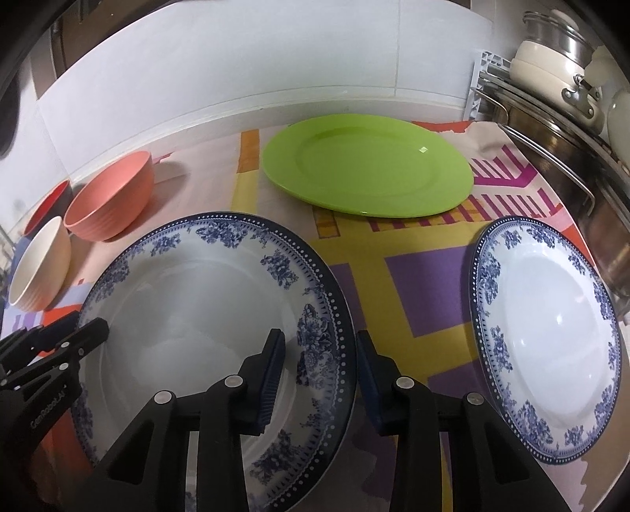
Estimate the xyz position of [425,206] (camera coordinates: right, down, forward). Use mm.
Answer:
(82, -50, 171)

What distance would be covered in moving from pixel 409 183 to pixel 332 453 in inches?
8.47

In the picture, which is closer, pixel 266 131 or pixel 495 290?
pixel 495 290

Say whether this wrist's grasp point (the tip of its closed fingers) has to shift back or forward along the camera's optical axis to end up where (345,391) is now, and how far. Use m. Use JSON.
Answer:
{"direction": "back", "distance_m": 0.034}

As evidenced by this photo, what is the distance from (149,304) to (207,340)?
59 mm

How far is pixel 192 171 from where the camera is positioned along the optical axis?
0.244 metres

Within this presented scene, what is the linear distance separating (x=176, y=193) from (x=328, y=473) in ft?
0.914

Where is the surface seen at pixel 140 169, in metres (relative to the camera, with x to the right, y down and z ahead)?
(-0.167, -0.095, 0.168)

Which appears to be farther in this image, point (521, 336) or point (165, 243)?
point (165, 243)

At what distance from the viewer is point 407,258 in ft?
0.529

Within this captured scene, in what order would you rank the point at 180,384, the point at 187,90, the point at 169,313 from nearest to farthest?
1. the point at 180,384
2. the point at 169,313
3. the point at 187,90

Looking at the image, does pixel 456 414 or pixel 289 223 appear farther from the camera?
pixel 289 223

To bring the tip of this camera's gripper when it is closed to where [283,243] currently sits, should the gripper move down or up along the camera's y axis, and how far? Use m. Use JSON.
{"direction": "up", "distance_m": 0.053}

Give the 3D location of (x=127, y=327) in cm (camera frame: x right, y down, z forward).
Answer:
(-13.8, 4.0, 13.1)

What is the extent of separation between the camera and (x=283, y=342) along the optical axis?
11.1 cm

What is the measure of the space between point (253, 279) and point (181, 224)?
8.4 centimetres

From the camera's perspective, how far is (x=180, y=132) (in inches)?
10.05

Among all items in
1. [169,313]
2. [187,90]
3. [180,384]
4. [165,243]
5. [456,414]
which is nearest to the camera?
[456,414]

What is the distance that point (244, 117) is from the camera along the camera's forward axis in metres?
0.265

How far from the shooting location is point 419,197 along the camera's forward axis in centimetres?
18.4

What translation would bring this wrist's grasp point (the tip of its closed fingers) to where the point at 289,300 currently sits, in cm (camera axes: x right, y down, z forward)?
(-1.7, -2.1, 0.1)

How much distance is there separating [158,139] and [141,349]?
29.2 centimetres

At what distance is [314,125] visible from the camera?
0.858ft

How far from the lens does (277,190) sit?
210mm

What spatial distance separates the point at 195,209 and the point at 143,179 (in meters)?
0.067

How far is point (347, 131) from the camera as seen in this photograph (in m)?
0.265

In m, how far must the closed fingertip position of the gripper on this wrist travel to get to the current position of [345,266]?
0.052
